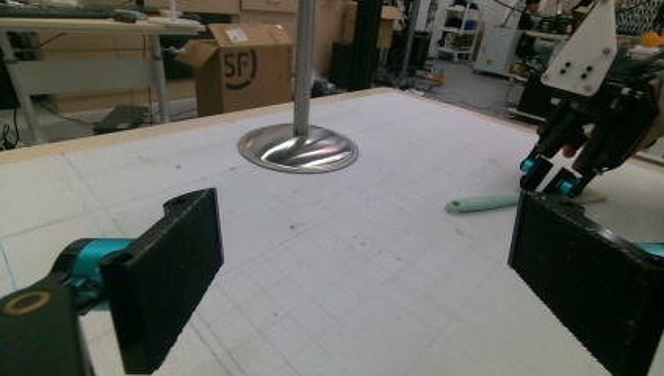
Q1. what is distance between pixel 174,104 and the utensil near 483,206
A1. Around 109.3 inches.

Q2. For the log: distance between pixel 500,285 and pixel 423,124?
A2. Around 16.1 inches, point to point.

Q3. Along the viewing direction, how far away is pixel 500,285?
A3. I'd estimate 9.8 inches.

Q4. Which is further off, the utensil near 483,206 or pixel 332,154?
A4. I think pixel 332,154.

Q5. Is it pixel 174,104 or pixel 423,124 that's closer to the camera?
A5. Pixel 423,124 is closest.

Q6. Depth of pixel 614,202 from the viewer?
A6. Around 15.7 inches.

